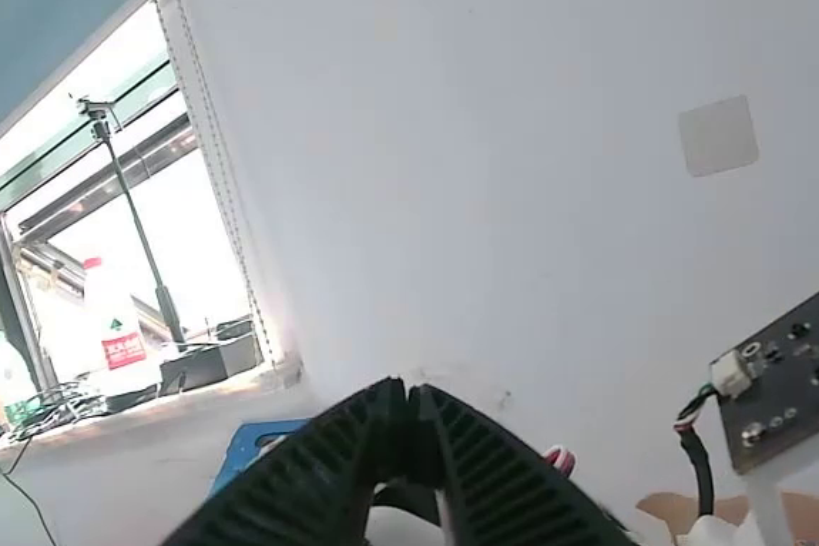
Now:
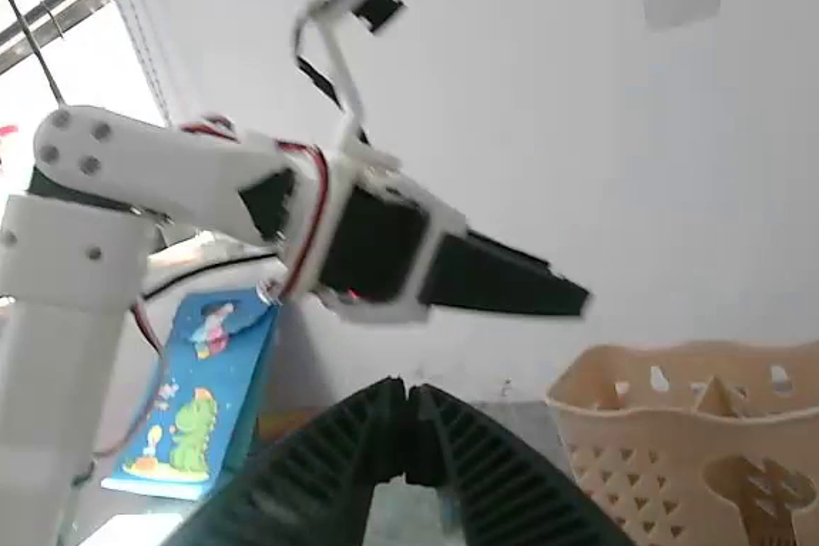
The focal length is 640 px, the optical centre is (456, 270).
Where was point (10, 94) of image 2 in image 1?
[98, 230]
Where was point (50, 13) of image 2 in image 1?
[141, 158]
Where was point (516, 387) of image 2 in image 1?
hidden
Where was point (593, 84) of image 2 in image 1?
[640, 224]
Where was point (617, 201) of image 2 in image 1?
[670, 336]
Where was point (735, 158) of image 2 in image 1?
[789, 296]
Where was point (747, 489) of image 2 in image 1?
out of view
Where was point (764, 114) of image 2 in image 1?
[814, 254]
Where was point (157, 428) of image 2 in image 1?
out of view
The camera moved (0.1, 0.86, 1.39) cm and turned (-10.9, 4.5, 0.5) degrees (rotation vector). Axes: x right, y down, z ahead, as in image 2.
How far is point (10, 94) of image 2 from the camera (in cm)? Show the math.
In image 1: (98, 230)
Lens distortion: small
With the camera's turn undone = (98, 230) rotated by (10.9, -4.5, -0.5) degrees = (15, 103)
Disparity in y = 103 - 94 = 9 px, too small to triangulate
Depth by eye ≈ 107.6 cm
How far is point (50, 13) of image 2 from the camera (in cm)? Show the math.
In image 1: (141, 158)
Lens distortion: small
With the camera's turn undone = (141, 158) rotated by (10.9, -4.5, -0.5) degrees = (54, 22)
Disparity in y = 22 - 13 = 9 px, too small to triangulate
Depth by eye ≈ 93.7 cm
